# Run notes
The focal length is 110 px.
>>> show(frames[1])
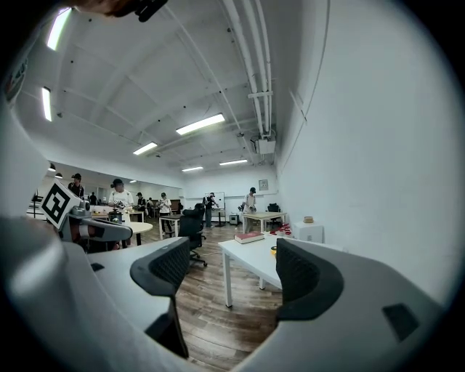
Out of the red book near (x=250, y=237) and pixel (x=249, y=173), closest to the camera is the red book near (x=250, y=237).
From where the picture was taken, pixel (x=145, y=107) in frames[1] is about 2.2 m away.
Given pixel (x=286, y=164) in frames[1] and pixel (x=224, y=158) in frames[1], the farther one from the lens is pixel (x=224, y=158) in frames[1].
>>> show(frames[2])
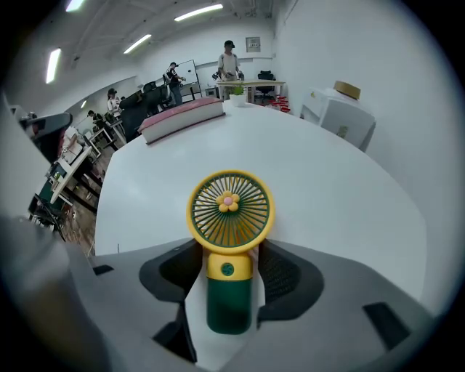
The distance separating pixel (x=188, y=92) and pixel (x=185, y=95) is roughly 0.2 m.
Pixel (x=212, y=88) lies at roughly 3.2 m from the camera.
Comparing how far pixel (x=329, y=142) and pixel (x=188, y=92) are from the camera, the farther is pixel (x=188, y=92).
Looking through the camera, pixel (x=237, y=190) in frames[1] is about 5.9 m away.
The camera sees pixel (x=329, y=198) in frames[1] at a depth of 0.9 m.
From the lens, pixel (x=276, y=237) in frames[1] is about 1.1 m away.
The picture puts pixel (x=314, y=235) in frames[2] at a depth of 0.1 m.
